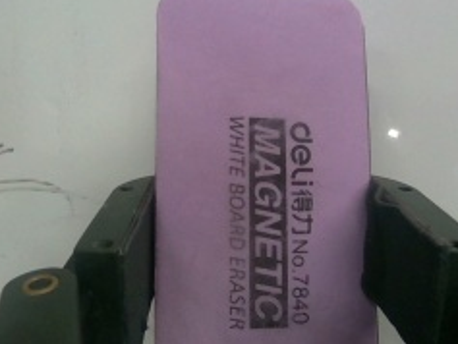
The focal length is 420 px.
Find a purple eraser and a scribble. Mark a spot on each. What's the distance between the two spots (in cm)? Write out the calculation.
Purple eraser: at (267, 327), depth ≈ 8.5 cm
Scribble: at (26, 184), depth ≈ 15.2 cm
Offset in the image plane ≈ 8.6 cm
Depth offset = 15.2 - 8.5 = 6.7 cm
Distance = √(offset in the image plane² + depth offset²) = √(8.6² + 6.7²) = 10.9 cm
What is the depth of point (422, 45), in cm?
12.2
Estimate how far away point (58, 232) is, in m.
0.145
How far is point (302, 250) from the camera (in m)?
0.087
